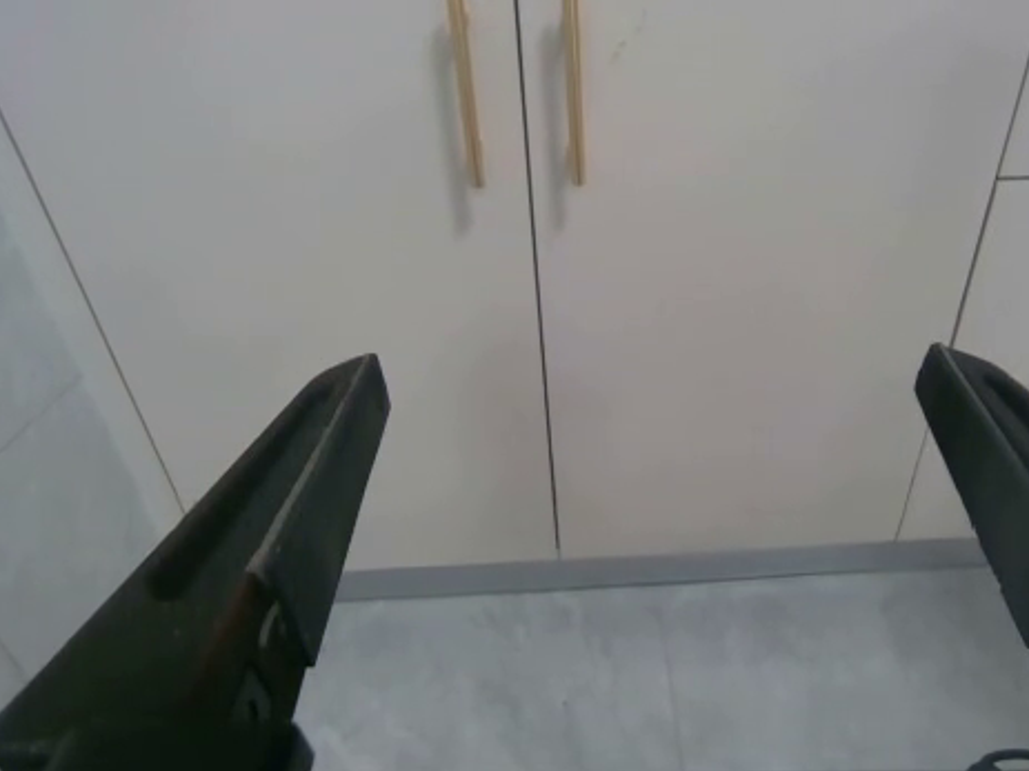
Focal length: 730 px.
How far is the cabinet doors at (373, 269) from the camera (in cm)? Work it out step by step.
Physical size ≈ 38.9 cm
Edge pixels: (84, 291), (532, 257)
Size in the image = √((532 - 84)² + (291 - 257)²) = 449 px
Distance = focal length × physical size / size in the image = 730 × 38.9 / 449 = 63.2 cm
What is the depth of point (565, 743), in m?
0.85
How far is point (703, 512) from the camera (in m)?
0.85
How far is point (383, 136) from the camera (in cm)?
56.9
